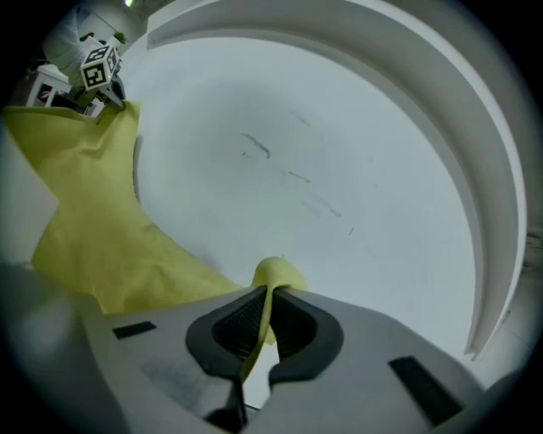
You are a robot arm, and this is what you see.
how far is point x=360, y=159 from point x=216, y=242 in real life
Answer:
Somewhere around 0.329m.
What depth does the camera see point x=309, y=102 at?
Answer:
Maybe 0.208m.
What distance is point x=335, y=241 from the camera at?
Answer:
It's 0.219m away.
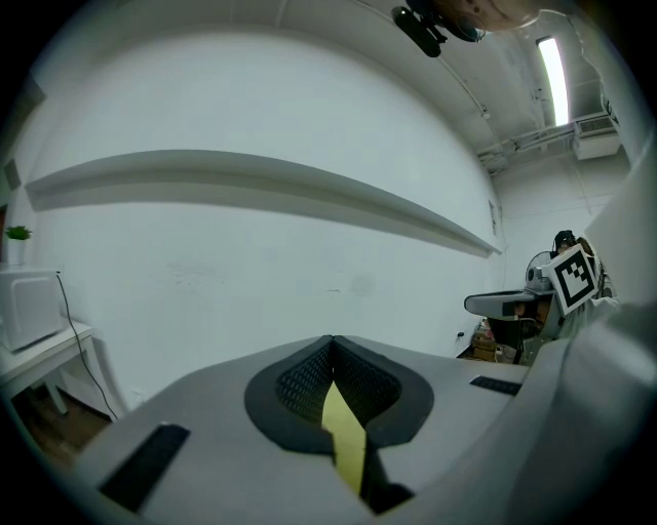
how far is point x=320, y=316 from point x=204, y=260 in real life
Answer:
Somewhere around 0.555m.
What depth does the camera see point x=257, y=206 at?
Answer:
Maybe 0.599m.
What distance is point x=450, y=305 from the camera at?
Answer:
It's 1.240m away.
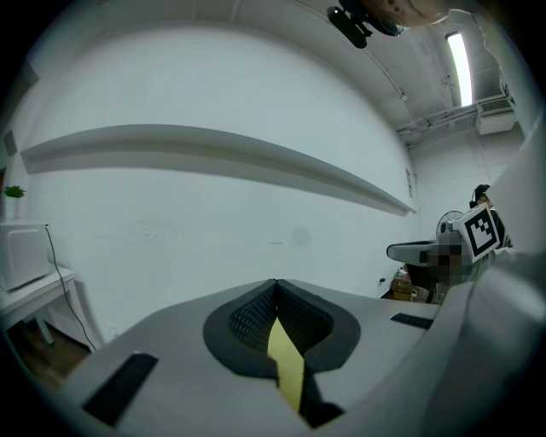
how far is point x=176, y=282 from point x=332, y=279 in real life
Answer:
Somewhere around 1.061m.
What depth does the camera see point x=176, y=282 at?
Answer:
Maybe 0.507m.
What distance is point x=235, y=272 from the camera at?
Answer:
It's 0.631m away.
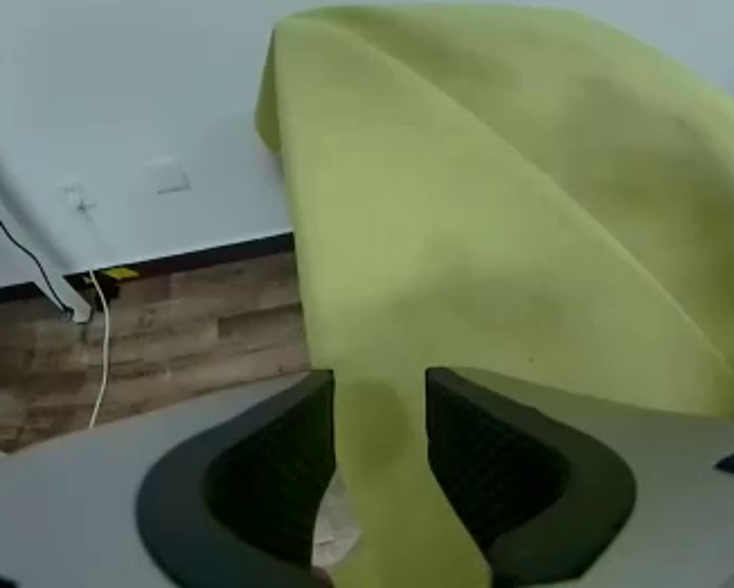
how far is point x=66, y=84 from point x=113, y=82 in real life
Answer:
Somewhere around 0.108m.
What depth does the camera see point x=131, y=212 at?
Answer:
Maybe 0.781m.
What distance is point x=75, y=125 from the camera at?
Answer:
It's 0.546m away.
